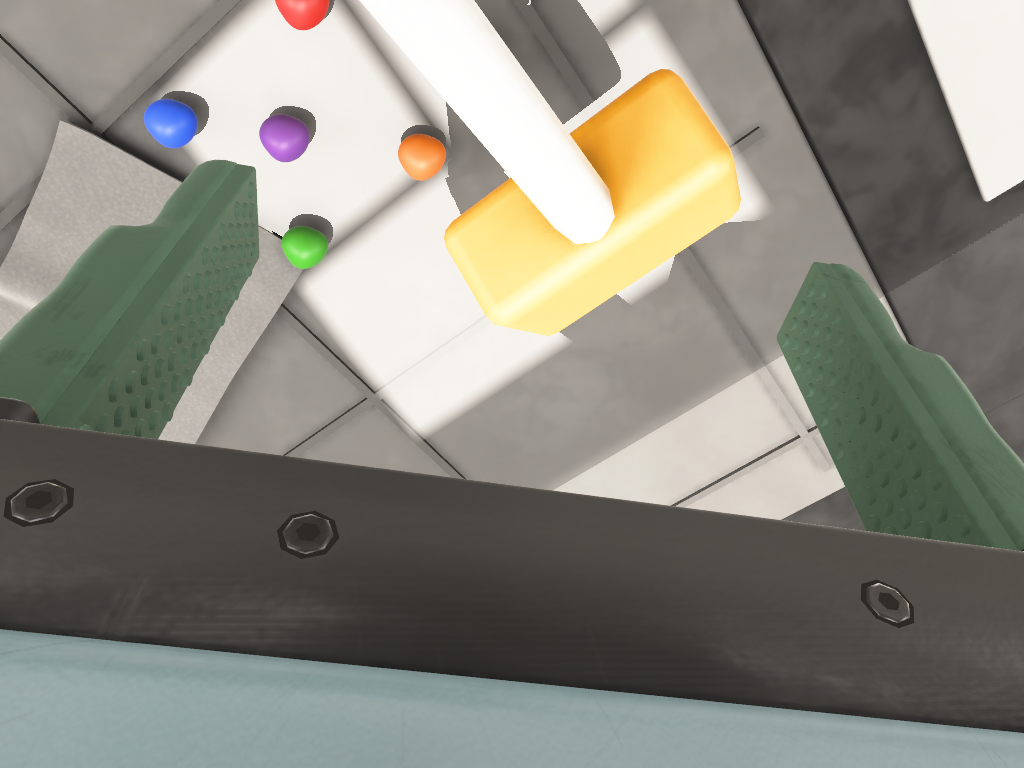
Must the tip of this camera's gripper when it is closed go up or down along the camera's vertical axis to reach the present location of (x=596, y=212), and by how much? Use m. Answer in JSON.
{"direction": "up", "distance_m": 0.030}

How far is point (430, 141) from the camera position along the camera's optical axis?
38.5cm

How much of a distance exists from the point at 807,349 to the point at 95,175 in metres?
0.393

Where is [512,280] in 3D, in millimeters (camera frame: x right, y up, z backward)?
(0, 36, -257)

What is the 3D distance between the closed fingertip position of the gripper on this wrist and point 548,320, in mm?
137

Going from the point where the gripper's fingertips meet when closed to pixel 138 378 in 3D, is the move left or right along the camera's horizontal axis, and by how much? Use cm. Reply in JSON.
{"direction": "left", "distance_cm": 5.3}

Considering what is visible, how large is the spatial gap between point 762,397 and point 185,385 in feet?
1.518

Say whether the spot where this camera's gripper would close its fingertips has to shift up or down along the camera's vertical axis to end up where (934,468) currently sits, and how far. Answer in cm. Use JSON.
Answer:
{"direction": "down", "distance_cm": 3.8}

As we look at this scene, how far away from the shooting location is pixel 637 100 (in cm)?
24.3

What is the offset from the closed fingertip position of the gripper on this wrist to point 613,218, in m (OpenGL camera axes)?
(0.029, 0.029, -0.095)

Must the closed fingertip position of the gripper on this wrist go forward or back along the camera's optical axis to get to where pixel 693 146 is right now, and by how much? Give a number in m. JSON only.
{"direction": "forward", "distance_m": 0.086}

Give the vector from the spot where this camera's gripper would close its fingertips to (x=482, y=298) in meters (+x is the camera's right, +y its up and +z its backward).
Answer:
(-0.015, 0.005, -0.111)

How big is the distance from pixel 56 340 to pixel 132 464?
0.127ft

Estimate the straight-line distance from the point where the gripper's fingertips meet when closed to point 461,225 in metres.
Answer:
0.120

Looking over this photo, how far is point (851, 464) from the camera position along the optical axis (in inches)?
4.94

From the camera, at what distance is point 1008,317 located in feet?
1.622

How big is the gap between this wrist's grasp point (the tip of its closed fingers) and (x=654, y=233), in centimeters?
11.5

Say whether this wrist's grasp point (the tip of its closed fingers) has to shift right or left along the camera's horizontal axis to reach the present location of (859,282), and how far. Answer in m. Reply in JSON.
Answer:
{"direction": "right", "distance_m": 0.063}

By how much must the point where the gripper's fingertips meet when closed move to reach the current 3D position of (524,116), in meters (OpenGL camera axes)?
(-0.001, 0.049, -0.055)

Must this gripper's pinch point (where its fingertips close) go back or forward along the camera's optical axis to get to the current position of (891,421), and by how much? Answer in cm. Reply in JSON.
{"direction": "back", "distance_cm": 3.3}
